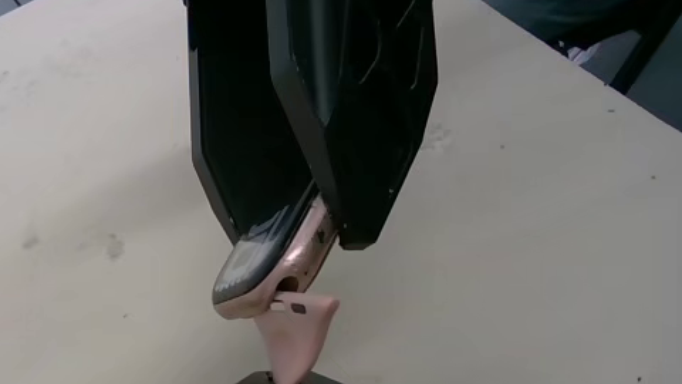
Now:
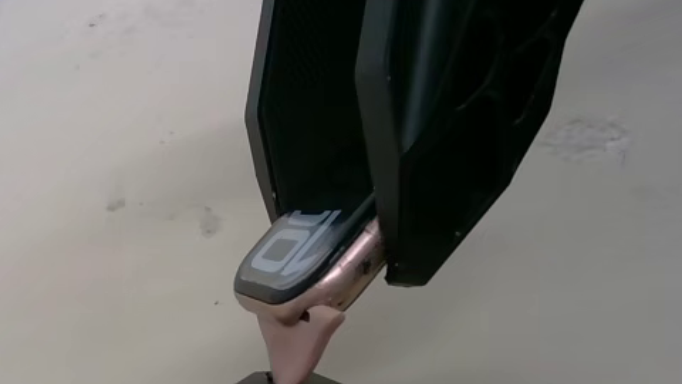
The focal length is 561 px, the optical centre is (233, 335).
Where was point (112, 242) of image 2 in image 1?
[30, 276]
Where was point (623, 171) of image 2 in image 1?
[450, 164]
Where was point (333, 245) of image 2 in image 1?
moved
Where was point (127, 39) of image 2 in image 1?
[32, 92]
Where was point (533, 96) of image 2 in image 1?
on the gripper
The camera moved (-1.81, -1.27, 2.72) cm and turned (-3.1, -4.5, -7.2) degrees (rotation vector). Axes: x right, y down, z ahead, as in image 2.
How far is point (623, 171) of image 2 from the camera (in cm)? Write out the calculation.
Same point in image 1: (450, 164)
Lens distortion: too large to triangulate
Estimated depth: about 18.7 cm
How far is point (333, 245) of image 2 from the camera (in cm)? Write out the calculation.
Same point in image 1: it moved, so can't triangulate
Estimated depth: about 8.5 cm
